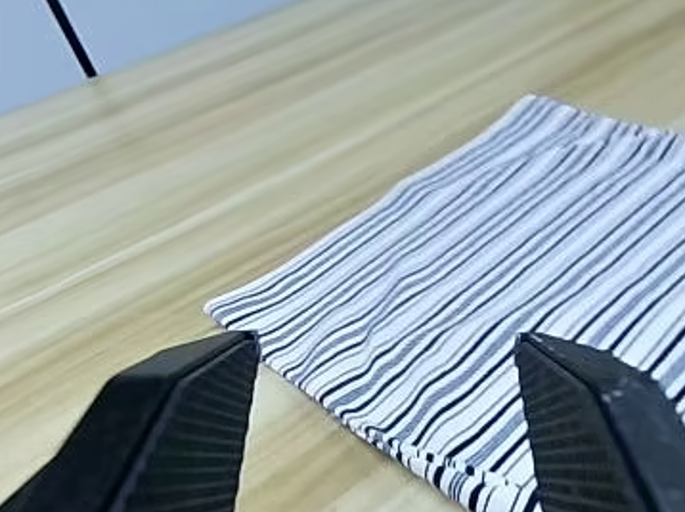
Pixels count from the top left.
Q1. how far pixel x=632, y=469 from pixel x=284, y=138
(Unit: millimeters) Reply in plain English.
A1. The vector from pixel x=632, y=469 to pixel x=284, y=138 has a length of 497 millimeters.

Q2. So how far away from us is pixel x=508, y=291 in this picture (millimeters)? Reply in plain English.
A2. Along the camera's viewing axis, pixel x=508, y=291 is 299 millimeters out.

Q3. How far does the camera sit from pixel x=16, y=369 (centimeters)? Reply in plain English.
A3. Looking through the camera, pixel x=16, y=369 is about 35.4 centimeters away.

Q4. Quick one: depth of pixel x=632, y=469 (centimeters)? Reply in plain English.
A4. Seen from the camera, pixel x=632, y=469 lies at a depth of 5.5 centimeters.

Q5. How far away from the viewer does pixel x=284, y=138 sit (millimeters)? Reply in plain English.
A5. The range from the camera to pixel x=284, y=138 is 530 millimeters.

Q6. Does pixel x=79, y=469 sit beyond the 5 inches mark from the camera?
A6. no

